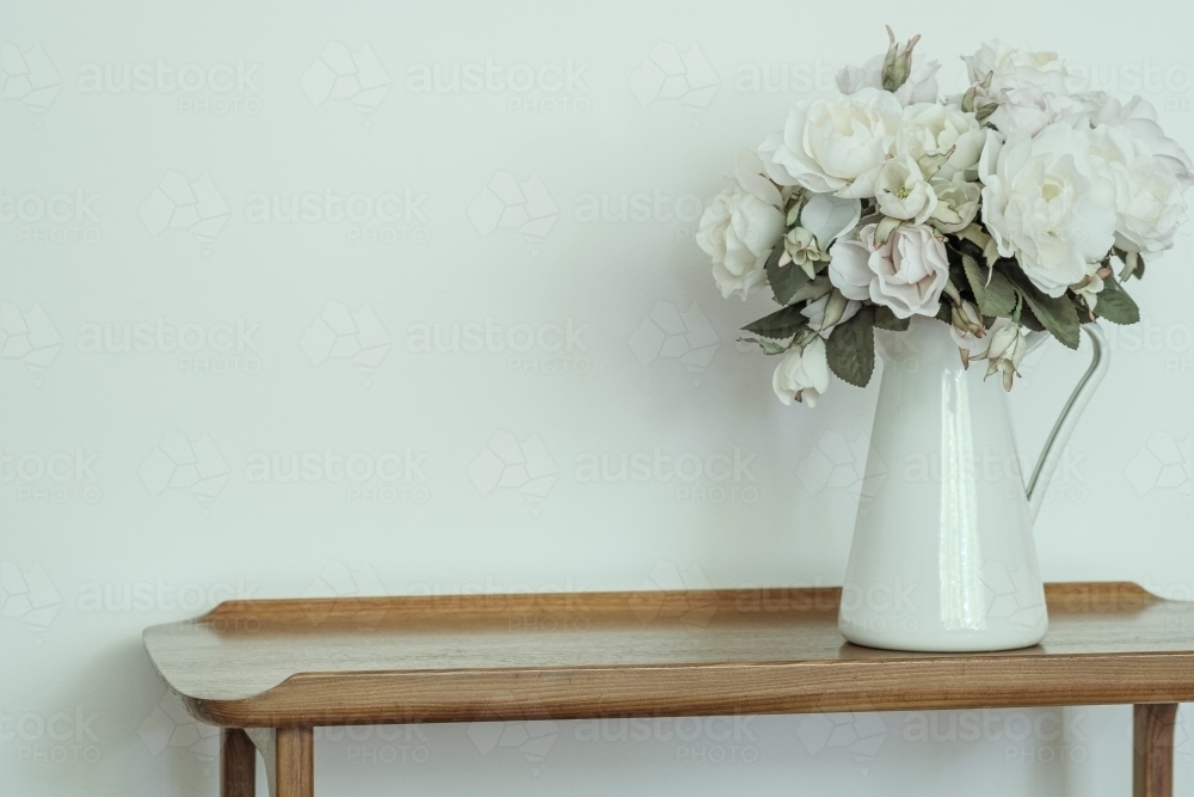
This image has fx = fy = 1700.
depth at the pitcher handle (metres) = 1.27
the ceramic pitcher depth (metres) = 1.20
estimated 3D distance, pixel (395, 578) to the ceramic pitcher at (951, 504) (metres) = 0.46
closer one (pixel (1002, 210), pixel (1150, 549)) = pixel (1002, 210)
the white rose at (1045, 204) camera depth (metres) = 1.13
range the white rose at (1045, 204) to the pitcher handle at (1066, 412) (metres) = 0.21
